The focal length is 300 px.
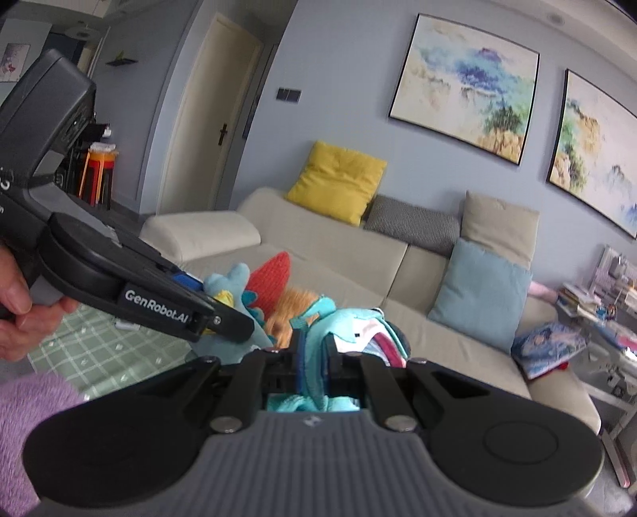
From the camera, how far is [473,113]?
1.267 meters

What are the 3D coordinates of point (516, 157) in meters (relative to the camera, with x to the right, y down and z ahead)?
(1.057, -0.581, 1.228)

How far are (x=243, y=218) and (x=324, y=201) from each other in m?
0.461

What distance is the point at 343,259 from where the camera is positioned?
1.480 meters

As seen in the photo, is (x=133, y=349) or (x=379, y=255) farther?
(x=379, y=255)

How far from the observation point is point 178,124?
2.338 metres

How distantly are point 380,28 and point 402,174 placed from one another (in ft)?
3.198

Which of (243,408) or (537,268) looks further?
(537,268)

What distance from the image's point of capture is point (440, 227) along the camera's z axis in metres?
1.396

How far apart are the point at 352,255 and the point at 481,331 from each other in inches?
28.31

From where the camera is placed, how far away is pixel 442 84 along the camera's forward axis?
129.2 centimetres

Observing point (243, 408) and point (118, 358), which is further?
point (118, 358)

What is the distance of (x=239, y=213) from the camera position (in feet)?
5.430

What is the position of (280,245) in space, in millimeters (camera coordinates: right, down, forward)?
(-183, -119, 1586)

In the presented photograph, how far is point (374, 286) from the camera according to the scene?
56.08 inches

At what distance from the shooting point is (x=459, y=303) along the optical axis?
3.877 ft

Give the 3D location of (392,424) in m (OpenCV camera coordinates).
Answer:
(0.018, 0.036, 0.060)

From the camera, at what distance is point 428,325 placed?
1.151 meters

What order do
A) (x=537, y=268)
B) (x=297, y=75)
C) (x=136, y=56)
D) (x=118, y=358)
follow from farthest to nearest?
(x=136, y=56) > (x=297, y=75) > (x=537, y=268) > (x=118, y=358)

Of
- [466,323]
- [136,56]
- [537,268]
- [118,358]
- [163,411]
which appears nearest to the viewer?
[163,411]

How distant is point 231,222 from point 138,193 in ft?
5.008

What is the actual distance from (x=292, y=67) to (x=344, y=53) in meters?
0.365

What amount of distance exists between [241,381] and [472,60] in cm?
184.4
